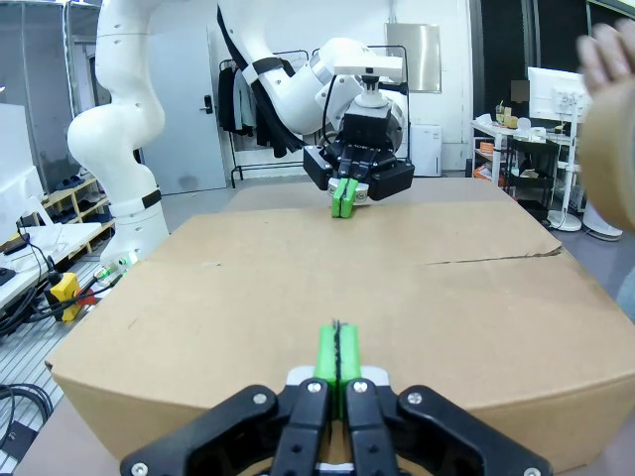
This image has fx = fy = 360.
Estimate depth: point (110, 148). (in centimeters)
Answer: approx. 55.7 cm
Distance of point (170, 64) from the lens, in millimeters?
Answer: approx. 2864 mm
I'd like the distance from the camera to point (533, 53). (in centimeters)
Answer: approx. 291.9 cm
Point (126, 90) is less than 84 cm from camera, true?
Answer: yes
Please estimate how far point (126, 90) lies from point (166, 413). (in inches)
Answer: approx. 24.9 in
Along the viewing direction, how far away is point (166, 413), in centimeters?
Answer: approx. 13.9 cm
